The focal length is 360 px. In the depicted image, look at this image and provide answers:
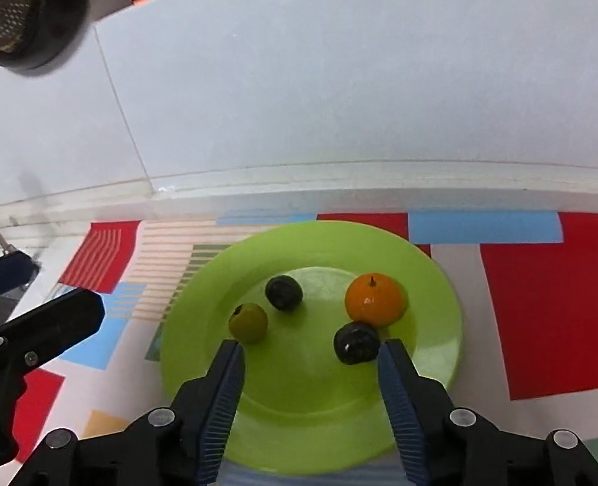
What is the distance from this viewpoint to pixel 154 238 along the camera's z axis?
14.89 inches

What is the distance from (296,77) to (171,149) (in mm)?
152

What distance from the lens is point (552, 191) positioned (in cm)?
28.5

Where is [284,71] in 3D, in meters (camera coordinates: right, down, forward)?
(-0.013, -0.144, 0.280)

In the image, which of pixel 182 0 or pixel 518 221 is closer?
pixel 182 0

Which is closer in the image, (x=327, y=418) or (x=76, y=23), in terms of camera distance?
(x=327, y=418)

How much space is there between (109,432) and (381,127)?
33.7 cm

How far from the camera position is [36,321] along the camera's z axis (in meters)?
0.096

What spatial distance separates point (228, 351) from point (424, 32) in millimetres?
265

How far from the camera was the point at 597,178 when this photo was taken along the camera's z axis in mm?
273

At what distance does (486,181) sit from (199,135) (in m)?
0.278

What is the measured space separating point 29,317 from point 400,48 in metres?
0.291

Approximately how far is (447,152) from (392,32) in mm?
120

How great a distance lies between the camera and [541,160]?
0.933 feet

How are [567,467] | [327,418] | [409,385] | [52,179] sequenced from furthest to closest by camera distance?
[52,179] → [327,418] → [409,385] → [567,467]

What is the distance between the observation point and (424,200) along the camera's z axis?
323 millimetres

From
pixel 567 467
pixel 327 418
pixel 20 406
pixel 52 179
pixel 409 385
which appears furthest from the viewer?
pixel 52 179

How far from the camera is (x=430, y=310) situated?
246 millimetres

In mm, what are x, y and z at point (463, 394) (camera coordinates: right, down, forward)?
(108, 100, 207)

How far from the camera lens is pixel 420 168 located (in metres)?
0.318

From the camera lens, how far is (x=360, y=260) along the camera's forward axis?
0.984ft

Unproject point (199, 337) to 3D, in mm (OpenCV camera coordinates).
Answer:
(-77, 72, 265)

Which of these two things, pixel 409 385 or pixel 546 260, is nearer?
pixel 409 385
